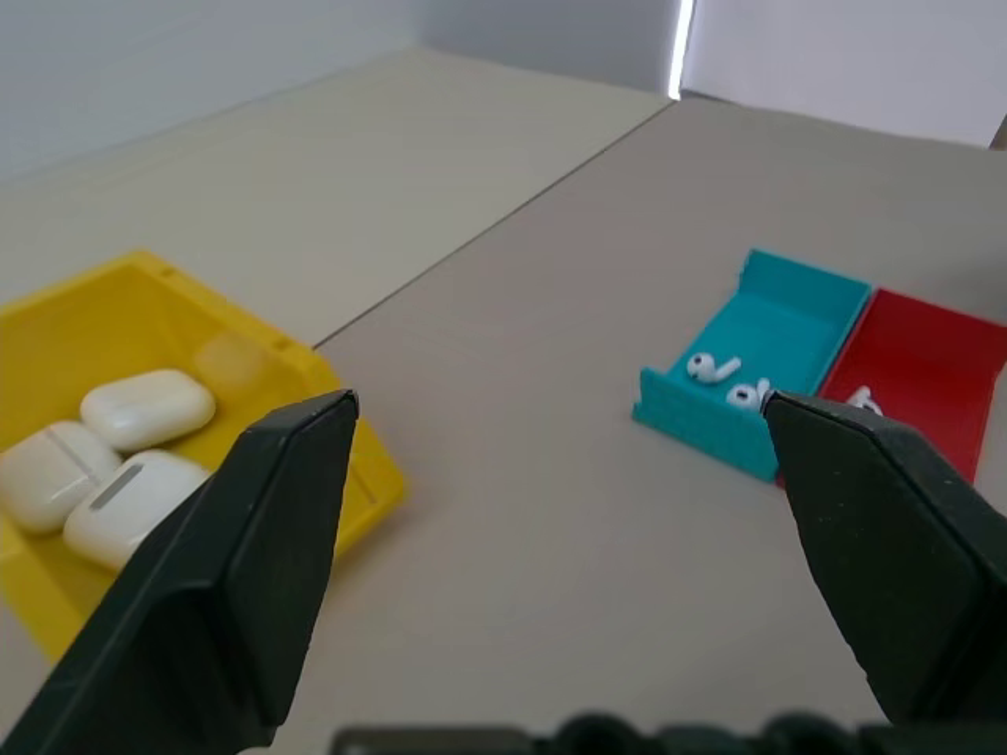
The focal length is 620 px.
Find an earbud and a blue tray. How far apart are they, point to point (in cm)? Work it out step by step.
Earbud: pixel (700, 368), depth: about 31.5 cm
Blue tray: pixel (792, 313), depth: about 36.6 cm
Difference across the image: about 7.9 cm
Depth difference = 36.6 - 31.5 = 5.1 cm
Total distance = sqrt(difference across the image^2 + depth difference^2) = sqrt(7.9^2 + 5.1^2) = 9.4 cm
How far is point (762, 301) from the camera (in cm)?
37.6
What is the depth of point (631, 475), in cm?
27.7
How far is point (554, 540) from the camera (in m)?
0.251
